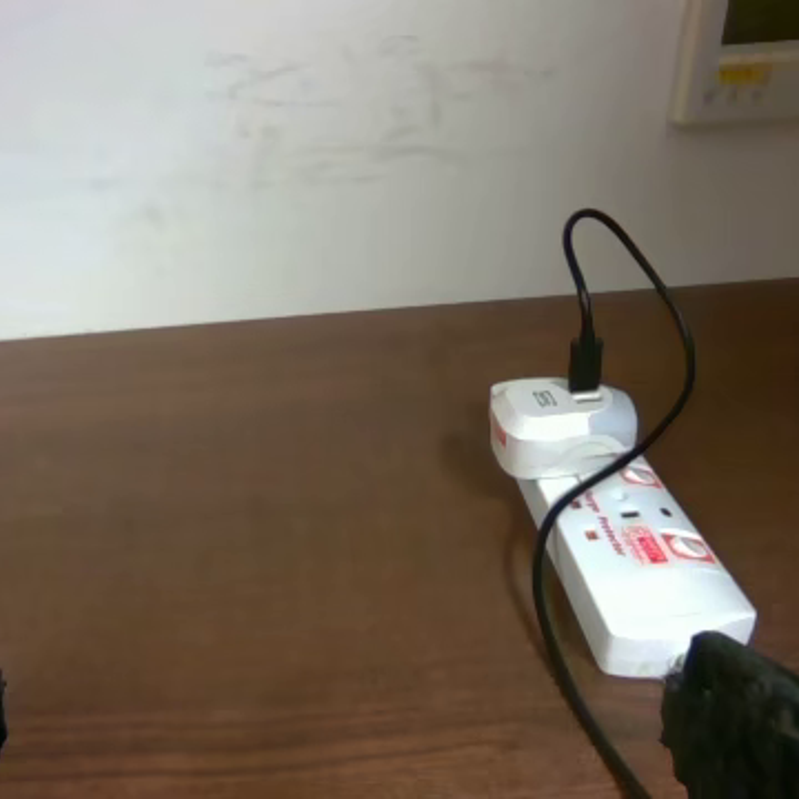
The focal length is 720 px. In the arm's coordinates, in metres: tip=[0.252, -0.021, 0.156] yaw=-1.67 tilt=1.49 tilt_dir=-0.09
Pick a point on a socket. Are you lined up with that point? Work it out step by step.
Socket: at (635, 533)
Where the gripper would land, going straight down: below the image
Gap right in the image: about 0.123 m
Gap up in the image: about 0.187 m
Image right, in the arm's axes = (cos(yaw), sin(yaw)) = (cos(-1.67), sin(-1.67)) = (-0.099, -0.995)
Image up, in the arm's axes = (-sin(yaw), cos(yaw)) = (0.995, -0.099)
Move = gap right * image right + gap up * image up = 0.123 * (-0.099, -0.995) + 0.187 * (0.995, -0.099) = (0.174, -0.141) m
Goal = tip + move = (0.252, -0.021) + (0.174, -0.141) = (0.426, -0.162) m
Distance to move = sqrt(0.174^2 + (-0.141)^2) = 0.224 m
Lined up (within 0.02 m)? 0.224 >= 0.02, so no
